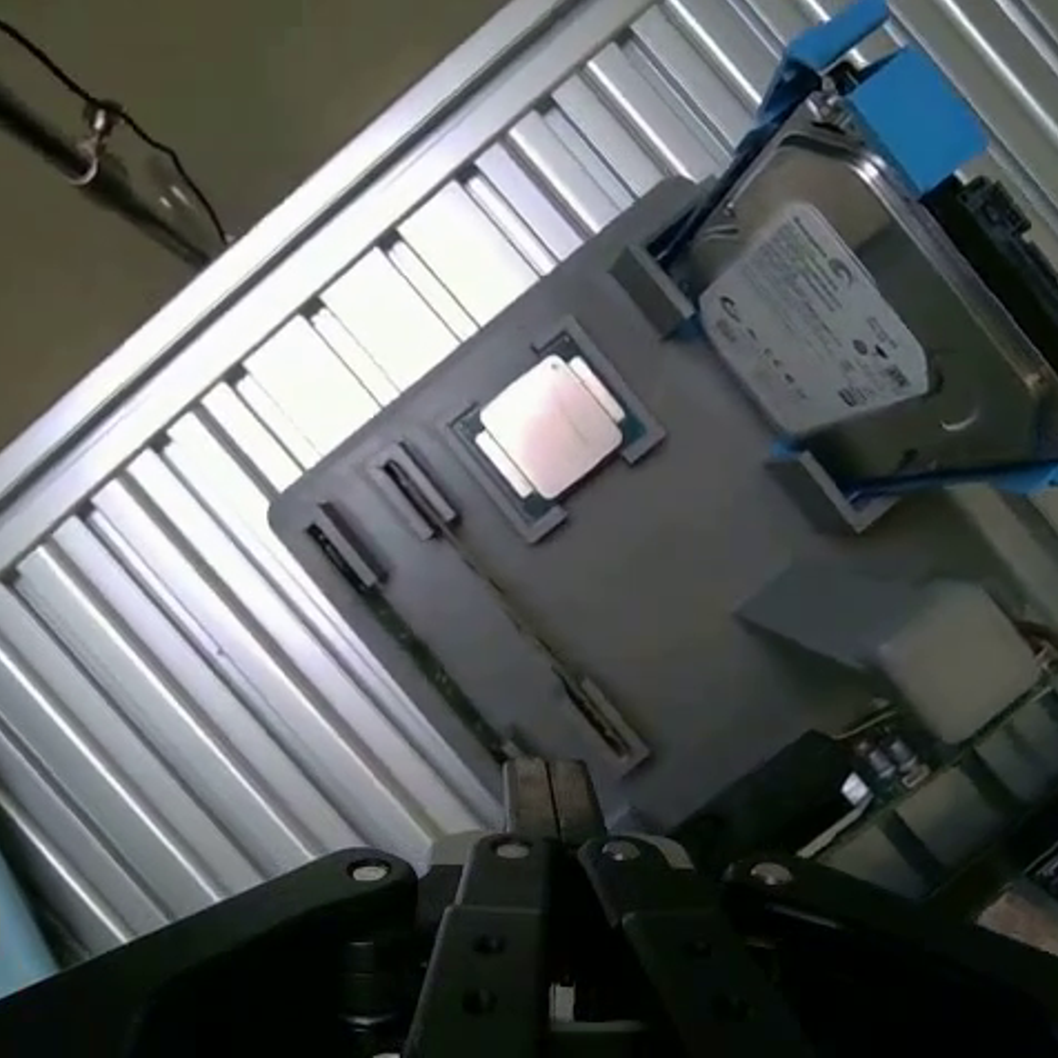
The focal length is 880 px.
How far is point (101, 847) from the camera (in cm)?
34.5
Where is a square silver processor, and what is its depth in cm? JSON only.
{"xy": [552, 423], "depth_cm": 31.9}
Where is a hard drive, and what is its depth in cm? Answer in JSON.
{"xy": [836, 327], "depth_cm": 24.0}
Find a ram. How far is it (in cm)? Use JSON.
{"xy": [516, 625], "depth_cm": 33.4}
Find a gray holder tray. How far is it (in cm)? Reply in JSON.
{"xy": [727, 547], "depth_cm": 33.4}
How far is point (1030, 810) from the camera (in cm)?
33.1
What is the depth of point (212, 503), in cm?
34.3
